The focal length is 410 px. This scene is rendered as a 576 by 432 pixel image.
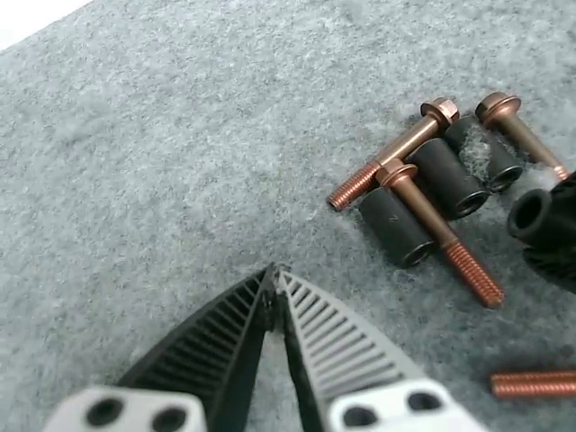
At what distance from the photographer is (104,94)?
0.304 meters

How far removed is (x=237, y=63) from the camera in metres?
0.277

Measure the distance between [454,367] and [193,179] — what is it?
0.163 meters

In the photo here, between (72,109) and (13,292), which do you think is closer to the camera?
(13,292)

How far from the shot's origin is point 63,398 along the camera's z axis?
7.60 inches

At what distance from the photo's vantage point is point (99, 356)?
19.8cm

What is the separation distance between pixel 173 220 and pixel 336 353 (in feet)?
0.512

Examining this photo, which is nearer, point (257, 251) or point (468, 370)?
point (468, 370)

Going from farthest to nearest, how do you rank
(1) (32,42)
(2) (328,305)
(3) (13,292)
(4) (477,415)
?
(1) (32,42), (3) (13,292), (4) (477,415), (2) (328,305)

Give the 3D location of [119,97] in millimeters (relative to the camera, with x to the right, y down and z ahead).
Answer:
(-122, -87, 296)

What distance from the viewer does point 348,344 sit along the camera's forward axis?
0.307ft

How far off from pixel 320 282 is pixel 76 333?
12.9cm

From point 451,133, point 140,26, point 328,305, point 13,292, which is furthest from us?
point 140,26

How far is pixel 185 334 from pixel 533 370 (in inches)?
4.94

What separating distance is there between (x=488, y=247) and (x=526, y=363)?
0.154ft

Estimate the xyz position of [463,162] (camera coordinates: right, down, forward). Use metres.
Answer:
(0.076, -0.023, 0.175)

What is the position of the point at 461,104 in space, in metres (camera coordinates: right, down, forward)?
(0.089, -0.057, 0.209)

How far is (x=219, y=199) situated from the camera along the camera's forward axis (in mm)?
223

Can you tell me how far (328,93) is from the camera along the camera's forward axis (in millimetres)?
239

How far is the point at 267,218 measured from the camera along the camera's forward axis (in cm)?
20.9

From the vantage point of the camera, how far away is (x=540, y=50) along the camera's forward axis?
0.695 ft

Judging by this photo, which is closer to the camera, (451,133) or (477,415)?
(477,415)
